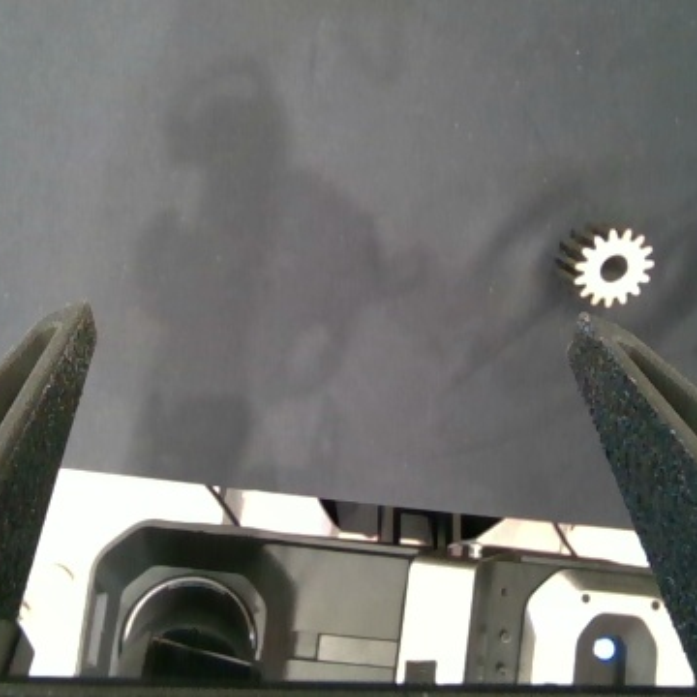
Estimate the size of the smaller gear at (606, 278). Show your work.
Physical span ≈ 4.1 cm
Edge pixels: (606, 229), (606, 306)
Span in the image = 306 − 229 = 77 px
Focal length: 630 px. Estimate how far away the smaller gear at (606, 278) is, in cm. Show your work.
Depth = focal length × physical span ÷ span in the image = 630 × 4.1 ÷ 77 = 33.5 cm
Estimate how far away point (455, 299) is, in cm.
35.9
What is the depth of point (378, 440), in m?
0.39
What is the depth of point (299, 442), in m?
0.39
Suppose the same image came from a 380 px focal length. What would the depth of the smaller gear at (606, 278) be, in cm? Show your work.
Depth = focal length × physical span ÷ span in the image = 380 × 4.1 ÷ 77 = 20.2 cm
